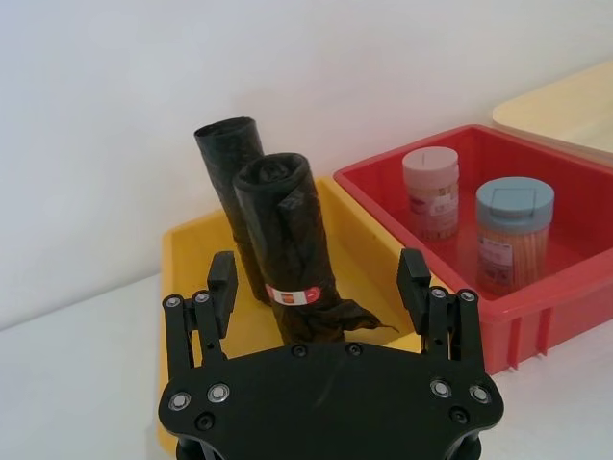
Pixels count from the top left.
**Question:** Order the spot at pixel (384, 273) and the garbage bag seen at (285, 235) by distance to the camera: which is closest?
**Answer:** The garbage bag seen at (285, 235)

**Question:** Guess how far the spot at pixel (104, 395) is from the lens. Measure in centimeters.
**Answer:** 32.1 centimetres

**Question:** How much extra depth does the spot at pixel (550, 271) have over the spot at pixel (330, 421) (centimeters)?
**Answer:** 22.3 centimetres

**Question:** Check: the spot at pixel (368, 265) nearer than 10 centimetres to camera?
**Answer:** No

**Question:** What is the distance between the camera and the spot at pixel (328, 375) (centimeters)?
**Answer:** 11.1 centimetres

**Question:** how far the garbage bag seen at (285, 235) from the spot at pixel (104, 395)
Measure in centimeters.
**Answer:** 24.6 centimetres

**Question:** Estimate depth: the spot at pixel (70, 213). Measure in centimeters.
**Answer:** 38.1 centimetres

